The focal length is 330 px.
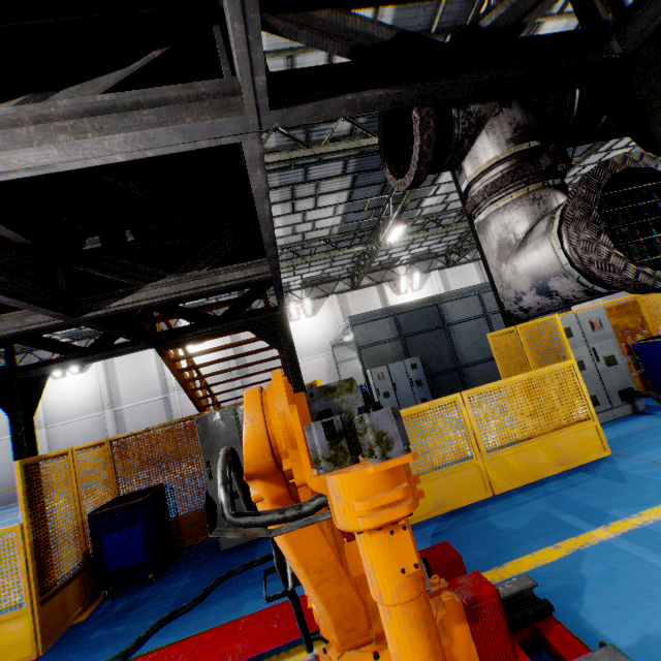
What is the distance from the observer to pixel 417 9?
7.00 meters

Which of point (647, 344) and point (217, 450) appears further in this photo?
point (647, 344)

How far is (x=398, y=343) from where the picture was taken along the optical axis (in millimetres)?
13906

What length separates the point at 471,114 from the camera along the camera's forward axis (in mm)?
1789

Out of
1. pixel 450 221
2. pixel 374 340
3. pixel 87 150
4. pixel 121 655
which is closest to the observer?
pixel 87 150

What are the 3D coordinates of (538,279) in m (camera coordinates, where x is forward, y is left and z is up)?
(1.65, -1.04, 0.25)

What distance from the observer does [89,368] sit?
2150 cm

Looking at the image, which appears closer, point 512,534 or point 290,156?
point 512,534

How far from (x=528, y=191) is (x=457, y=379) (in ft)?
43.2

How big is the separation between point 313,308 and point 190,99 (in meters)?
22.2

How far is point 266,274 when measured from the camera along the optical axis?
11.3ft

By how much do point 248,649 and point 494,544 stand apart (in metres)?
2.70

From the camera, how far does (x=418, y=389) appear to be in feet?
42.5

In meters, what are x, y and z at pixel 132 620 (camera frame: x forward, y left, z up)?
(4.09, 2.45, -3.59)

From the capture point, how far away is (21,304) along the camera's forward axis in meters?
2.59

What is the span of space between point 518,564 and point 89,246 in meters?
5.30

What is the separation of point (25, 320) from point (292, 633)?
11.8 ft

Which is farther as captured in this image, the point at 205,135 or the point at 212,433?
the point at 212,433

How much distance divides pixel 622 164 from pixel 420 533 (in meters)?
4.39

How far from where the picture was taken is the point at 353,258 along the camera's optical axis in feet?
68.2

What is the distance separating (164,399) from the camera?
70.9ft

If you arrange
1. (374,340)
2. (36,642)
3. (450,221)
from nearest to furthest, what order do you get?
1. (36,642)
2. (374,340)
3. (450,221)

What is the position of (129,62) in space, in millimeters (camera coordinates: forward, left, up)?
(1486, 903, 1205)
